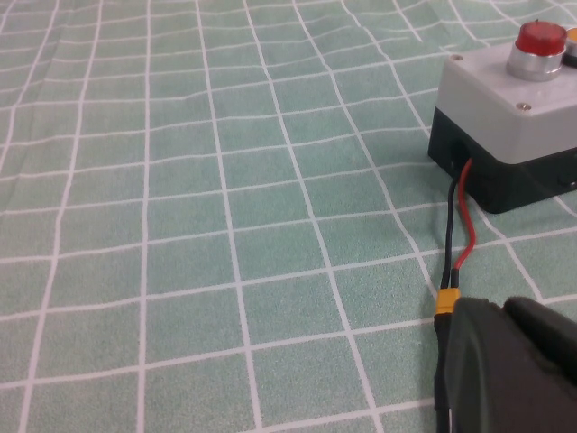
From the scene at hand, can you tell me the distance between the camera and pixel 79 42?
1.633 ft

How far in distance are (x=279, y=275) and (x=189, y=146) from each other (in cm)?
13.5

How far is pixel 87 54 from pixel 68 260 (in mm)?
249

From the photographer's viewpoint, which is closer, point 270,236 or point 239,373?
point 239,373

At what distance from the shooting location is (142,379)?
0.245m

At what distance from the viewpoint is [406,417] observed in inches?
8.90

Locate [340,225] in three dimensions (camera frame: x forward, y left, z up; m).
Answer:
(0.312, -0.033, -0.001)

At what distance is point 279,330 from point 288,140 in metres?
0.158

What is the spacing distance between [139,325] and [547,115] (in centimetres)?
22.7

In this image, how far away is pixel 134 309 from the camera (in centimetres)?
27.4

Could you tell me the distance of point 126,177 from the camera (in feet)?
1.159

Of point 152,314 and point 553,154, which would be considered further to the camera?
point 553,154

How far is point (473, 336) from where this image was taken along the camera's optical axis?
98mm

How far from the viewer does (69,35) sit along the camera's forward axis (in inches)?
20.04

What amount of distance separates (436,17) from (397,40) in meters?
0.059

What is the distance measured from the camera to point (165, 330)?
0.866 ft

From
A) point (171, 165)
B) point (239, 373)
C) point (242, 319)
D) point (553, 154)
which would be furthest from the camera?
point (171, 165)

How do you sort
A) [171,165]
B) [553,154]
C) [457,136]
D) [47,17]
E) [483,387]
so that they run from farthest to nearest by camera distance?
1. [47,17]
2. [171,165]
3. [457,136]
4. [553,154]
5. [483,387]

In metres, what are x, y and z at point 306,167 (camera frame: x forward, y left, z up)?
(0.353, -0.016, 0.037)

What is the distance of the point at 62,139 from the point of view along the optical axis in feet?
1.264

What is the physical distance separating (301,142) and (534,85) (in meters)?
0.147

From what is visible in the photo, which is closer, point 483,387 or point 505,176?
point 483,387

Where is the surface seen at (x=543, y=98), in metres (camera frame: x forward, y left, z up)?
(0.280, -0.132, 0.064)
